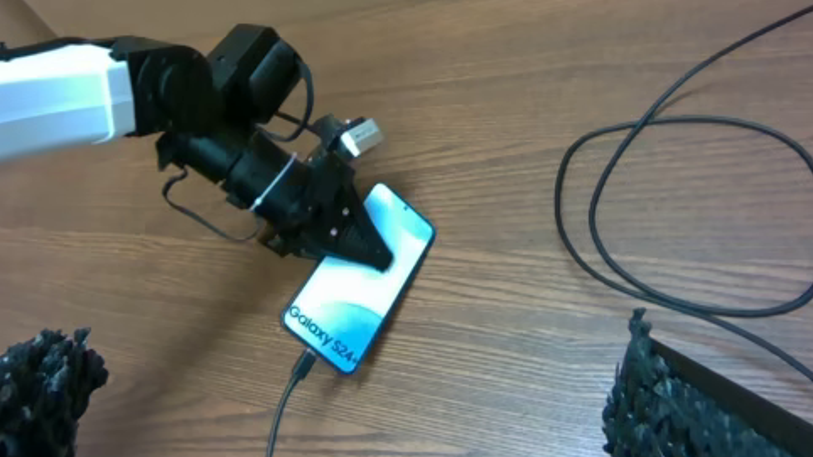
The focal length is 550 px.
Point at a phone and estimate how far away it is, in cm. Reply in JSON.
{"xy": [348, 297], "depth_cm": 45.5}
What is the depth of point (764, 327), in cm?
37.3
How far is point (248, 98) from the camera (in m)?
0.432
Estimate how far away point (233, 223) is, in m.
0.622
